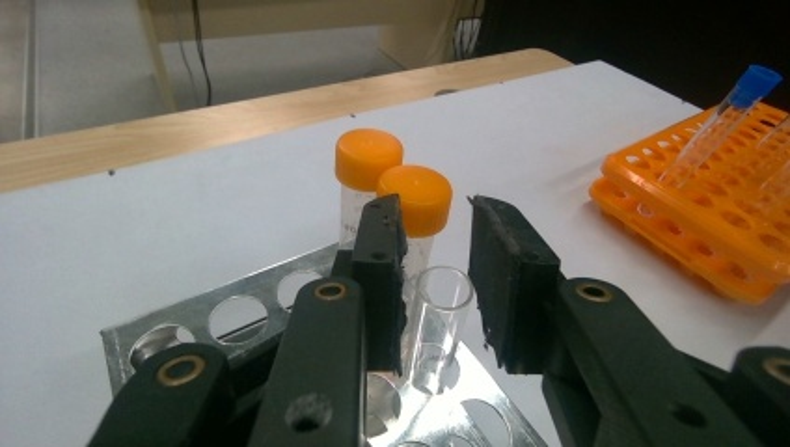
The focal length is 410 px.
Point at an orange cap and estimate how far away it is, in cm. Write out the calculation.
Pixel: (418, 183)
Opposite edges: (396, 166), (442, 227)
Apparent size = sqrt((442 - 396)**2 + (227 - 166)**2) = 76 px
True size ~ 1.9 cm
Depth = focal length * true size / apparent size = 410 * 1.9 / 76 = 10.2 cm
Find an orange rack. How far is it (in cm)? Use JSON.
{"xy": [703, 222], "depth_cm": 24.6}
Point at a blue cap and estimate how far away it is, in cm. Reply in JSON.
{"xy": [759, 81], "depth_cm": 21.8}
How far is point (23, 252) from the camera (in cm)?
23.0
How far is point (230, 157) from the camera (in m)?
0.315
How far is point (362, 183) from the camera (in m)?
0.121
